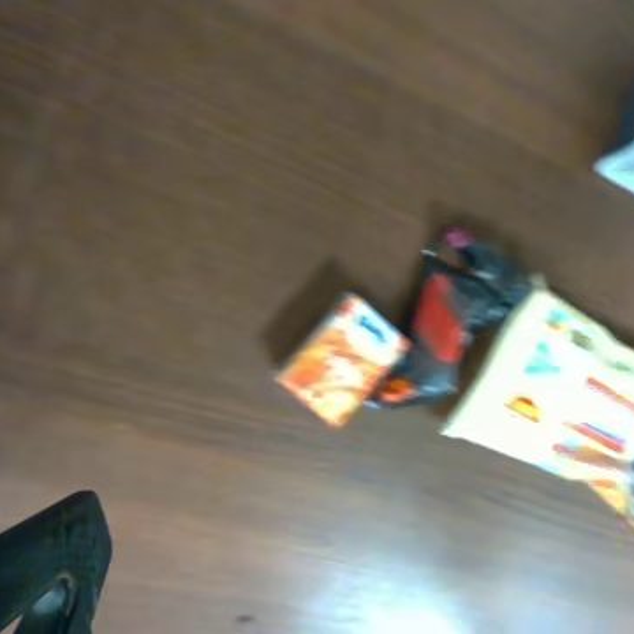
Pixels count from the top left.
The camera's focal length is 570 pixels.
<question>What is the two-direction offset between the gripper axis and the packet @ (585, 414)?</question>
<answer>right by 14cm; down by 18cm</answer>
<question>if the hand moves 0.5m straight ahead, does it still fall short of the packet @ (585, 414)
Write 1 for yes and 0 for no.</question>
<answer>0</answer>
